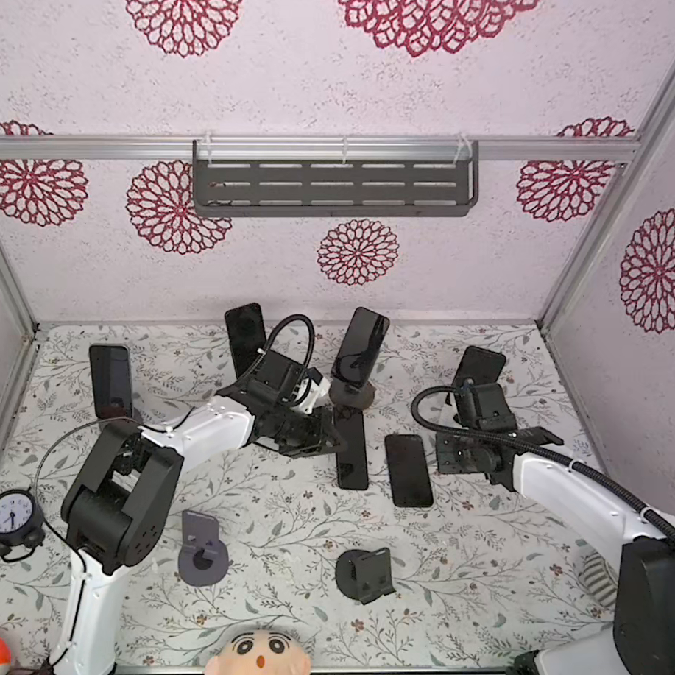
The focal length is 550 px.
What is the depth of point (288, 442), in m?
0.853
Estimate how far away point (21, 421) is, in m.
1.086
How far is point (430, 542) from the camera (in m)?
0.919
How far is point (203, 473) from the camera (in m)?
0.999
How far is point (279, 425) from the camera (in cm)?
83.1
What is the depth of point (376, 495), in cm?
97.6
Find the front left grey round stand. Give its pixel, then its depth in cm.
(203, 559), 84.6 cm
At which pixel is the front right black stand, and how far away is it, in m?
(358, 567), 0.803 m
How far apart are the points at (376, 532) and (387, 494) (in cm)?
7.5
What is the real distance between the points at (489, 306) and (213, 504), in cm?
78.0
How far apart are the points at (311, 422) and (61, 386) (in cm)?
56.3
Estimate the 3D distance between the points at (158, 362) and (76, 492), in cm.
63.4
